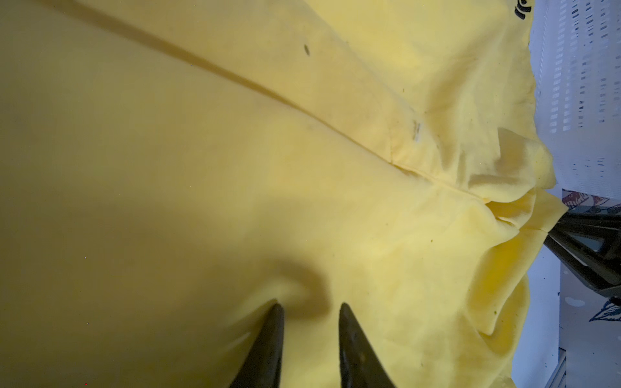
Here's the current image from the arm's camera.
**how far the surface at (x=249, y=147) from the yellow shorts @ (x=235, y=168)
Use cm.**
Just about 0.9cm.

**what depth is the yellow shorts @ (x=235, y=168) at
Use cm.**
8.0cm or so.

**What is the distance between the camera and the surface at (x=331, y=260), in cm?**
Close to 10.6cm.

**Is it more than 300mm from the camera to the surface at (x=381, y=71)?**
Nope.

